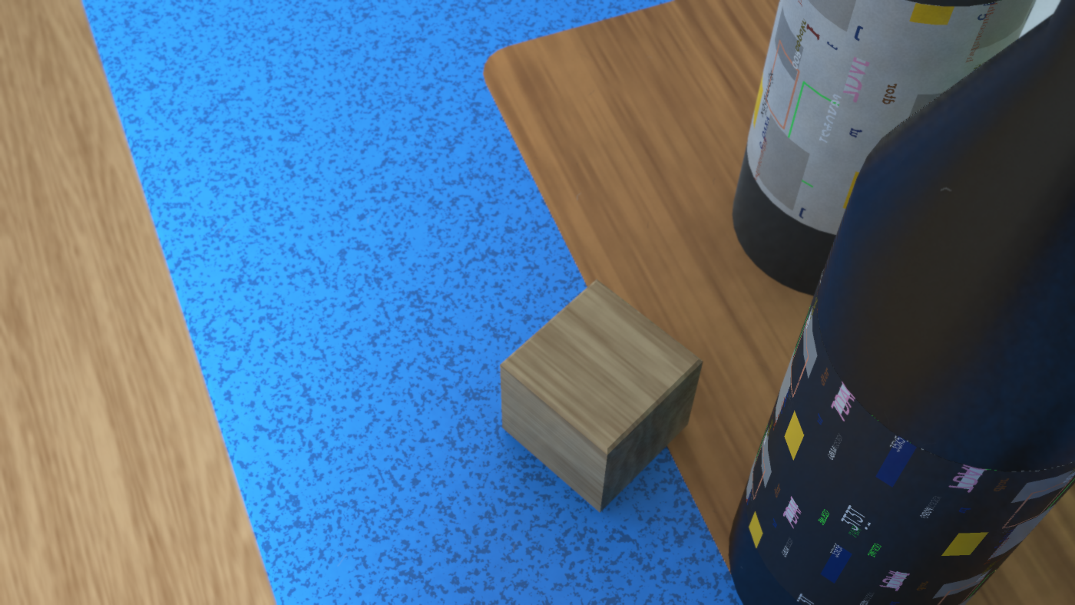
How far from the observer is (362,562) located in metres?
0.407

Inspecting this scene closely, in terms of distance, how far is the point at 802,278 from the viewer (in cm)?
46.0

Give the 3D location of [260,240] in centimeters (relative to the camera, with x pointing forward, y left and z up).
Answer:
(48.0, 11.0, 2.5)

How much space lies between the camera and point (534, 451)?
42.3 centimetres

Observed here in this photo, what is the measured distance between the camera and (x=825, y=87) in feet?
1.255

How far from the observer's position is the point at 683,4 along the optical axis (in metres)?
0.555

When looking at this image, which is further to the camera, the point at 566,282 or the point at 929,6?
the point at 566,282

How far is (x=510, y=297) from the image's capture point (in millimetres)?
466

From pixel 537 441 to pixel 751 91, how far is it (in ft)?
0.659

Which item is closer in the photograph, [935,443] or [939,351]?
[939,351]

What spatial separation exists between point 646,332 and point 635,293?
67 millimetres

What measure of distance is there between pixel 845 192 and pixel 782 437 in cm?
12.4

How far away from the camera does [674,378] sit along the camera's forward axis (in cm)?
39.1

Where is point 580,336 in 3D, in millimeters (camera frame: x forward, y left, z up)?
(400, -14, -11)

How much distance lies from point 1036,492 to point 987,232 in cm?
8.2

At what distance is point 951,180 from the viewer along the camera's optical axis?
22.7 centimetres

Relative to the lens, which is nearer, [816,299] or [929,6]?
[816,299]
